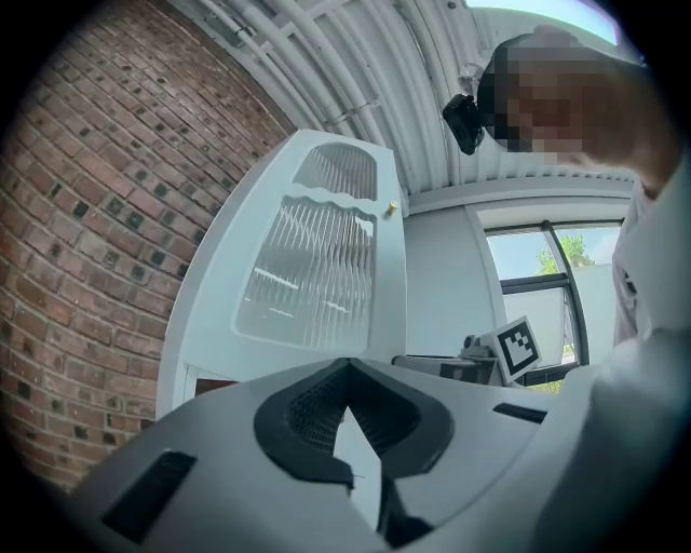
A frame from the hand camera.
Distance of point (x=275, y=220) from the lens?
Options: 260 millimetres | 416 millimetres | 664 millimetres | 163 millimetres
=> 260 millimetres
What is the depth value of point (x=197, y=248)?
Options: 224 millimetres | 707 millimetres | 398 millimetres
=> 398 millimetres
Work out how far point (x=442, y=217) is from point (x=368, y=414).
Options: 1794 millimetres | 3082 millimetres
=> 1794 millimetres
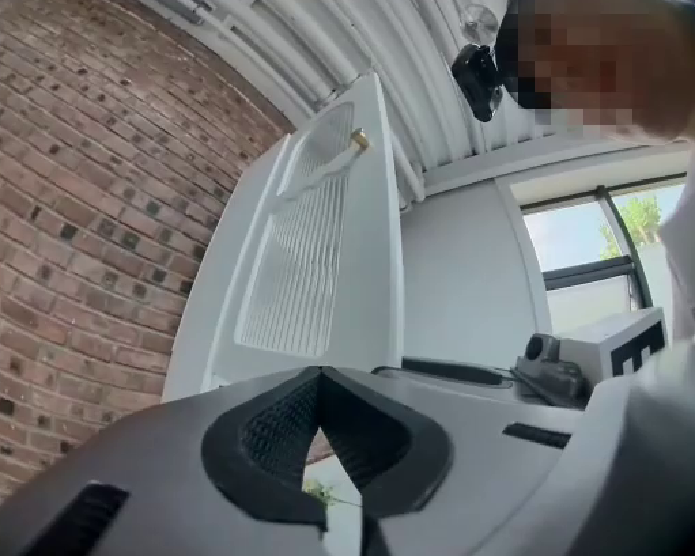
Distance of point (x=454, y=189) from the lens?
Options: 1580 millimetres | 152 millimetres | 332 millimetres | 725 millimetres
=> 1580 millimetres
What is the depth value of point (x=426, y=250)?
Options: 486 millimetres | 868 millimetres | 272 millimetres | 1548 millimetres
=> 1548 millimetres
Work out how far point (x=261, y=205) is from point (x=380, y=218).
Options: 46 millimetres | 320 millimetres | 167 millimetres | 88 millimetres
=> 320 millimetres
